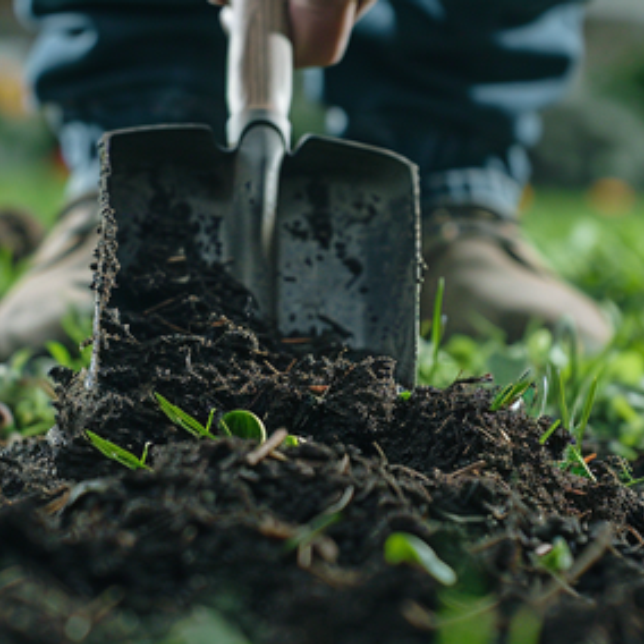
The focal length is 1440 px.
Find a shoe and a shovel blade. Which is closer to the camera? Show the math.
Shoe: at (500, 282), depth ≈ 106.3 cm
Shovel blade: at (311, 232), depth ≈ 88.8 cm
Depths: 88.8 < 106.3
Closer: shovel blade
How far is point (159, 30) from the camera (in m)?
1.119
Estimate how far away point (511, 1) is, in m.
1.126
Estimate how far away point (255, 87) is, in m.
0.883
